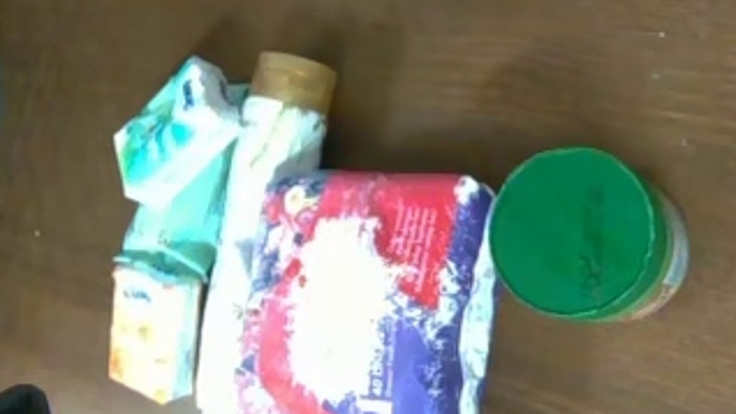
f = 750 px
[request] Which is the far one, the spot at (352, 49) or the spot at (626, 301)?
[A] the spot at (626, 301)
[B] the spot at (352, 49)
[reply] B
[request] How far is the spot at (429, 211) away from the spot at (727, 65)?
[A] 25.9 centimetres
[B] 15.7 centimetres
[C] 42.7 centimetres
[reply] B
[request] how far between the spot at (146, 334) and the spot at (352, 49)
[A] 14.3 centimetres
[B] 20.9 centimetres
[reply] B
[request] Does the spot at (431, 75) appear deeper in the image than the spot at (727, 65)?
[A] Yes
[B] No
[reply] A
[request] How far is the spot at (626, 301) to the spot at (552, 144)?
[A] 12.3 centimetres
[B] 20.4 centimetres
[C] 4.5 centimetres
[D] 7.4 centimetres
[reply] A
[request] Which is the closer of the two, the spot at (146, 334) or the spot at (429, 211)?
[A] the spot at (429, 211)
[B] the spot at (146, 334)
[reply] A
